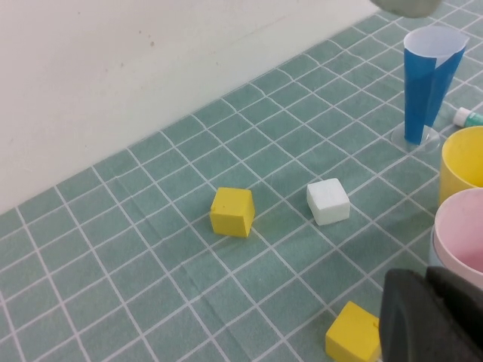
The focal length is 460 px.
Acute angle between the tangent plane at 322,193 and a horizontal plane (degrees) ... 1
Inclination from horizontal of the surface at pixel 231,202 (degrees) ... 1
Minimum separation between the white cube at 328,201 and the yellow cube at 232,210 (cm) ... 5
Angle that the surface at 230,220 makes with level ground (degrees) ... 90
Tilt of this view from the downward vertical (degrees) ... 46
